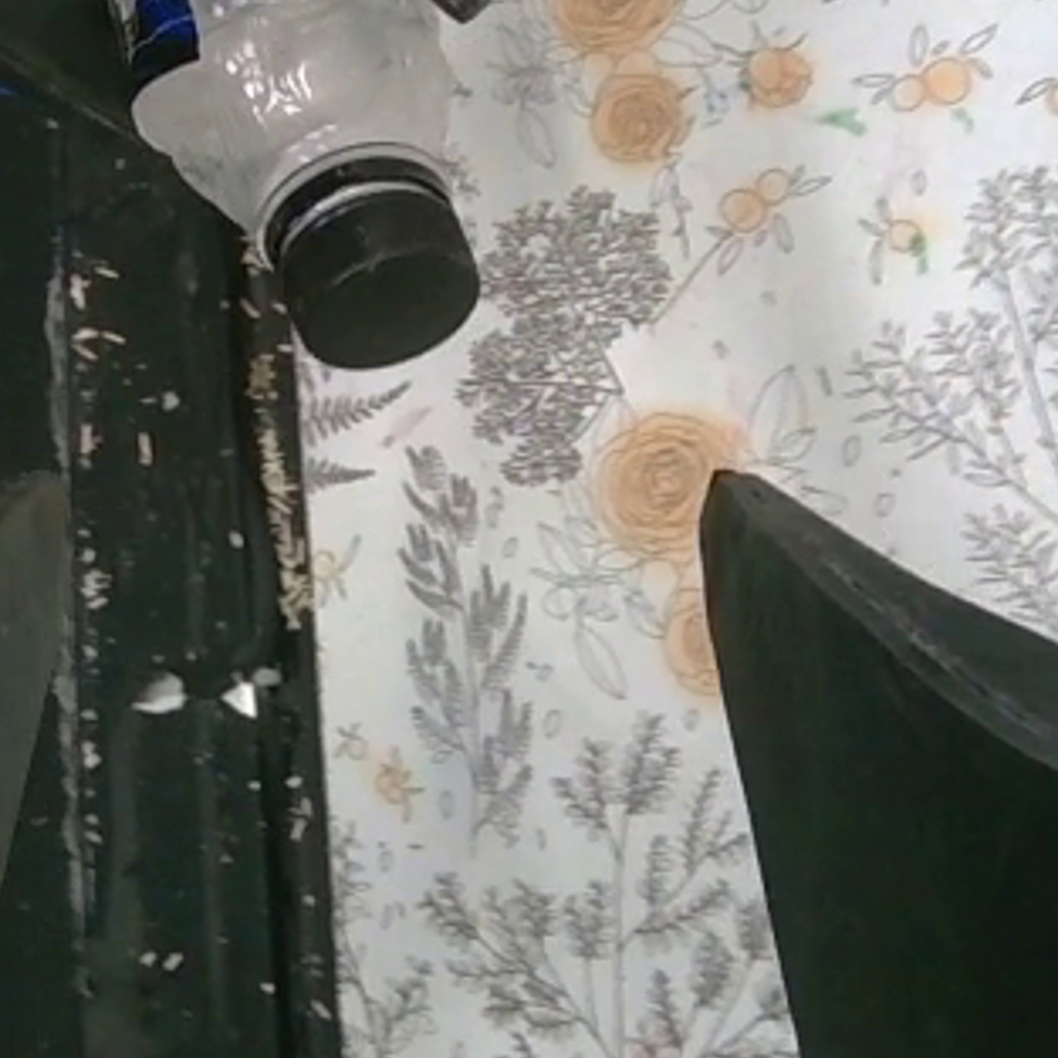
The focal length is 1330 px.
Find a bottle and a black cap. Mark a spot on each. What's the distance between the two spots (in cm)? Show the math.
Bottle: pixel (295, 82), depth: about 20.8 cm
Black cap: pixel (376, 268), depth: about 19.4 cm
Difference across the image: about 3.2 cm
Depth difference = 20.8 - 19.4 = 1.4 cm
Distance = sqrt(difference across the image^2 + depth difference^2) = sqrt(3.2^2 + 1.4^2) = 3.5 cm
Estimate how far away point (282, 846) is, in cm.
38.5
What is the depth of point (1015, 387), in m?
0.321
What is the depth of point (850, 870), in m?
0.102
